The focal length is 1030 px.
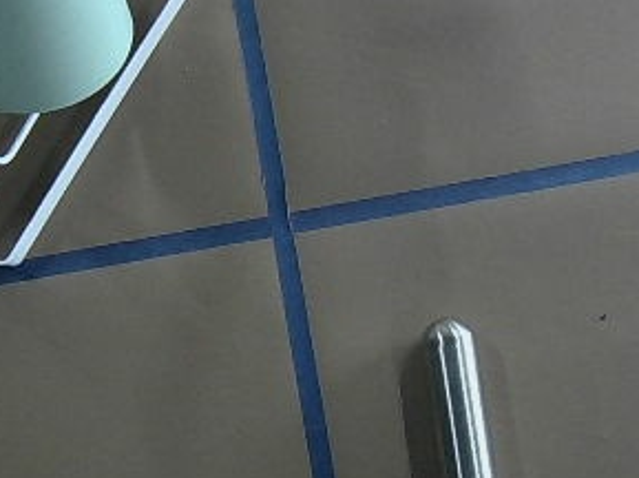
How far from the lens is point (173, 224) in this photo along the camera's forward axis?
470 millimetres

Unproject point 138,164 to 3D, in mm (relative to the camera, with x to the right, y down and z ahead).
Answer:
(-82, -34, 474)

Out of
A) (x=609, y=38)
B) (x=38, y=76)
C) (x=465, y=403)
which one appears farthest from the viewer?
(x=609, y=38)

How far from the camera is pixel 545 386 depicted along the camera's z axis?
45.2cm

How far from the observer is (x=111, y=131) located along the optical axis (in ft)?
1.562

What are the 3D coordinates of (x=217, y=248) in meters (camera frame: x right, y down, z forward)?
(-0.046, 0.005, 0.468)

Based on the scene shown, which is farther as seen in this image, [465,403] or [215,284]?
[215,284]

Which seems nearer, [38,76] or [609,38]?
[38,76]

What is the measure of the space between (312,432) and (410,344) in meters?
0.058

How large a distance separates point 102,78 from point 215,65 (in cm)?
9.9

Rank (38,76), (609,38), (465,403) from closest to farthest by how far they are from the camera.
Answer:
(38,76)
(465,403)
(609,38)

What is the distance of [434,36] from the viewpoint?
471mm

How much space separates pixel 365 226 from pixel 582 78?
120 mm

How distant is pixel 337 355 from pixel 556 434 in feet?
0.338

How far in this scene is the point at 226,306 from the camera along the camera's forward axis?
18.29 inches

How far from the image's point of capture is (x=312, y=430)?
456 millimetres

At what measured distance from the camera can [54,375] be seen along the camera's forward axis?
0.466 metres

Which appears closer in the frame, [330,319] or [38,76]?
[38,76]

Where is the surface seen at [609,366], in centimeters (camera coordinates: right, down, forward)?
(12.9, 5.7, 45.1)

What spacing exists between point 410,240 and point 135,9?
16.5 cm

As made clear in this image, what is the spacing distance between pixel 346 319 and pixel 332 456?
6.1 cm

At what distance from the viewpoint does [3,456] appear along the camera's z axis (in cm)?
46.4

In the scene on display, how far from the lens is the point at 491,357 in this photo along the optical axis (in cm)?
45.4
